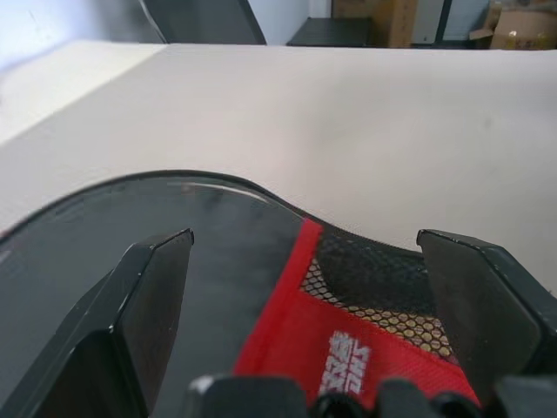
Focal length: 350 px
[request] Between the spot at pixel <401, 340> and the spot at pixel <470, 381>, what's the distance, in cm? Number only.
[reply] 6
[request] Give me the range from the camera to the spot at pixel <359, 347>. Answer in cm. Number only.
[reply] 13
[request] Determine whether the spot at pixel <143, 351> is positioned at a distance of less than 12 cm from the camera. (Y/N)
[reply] Y
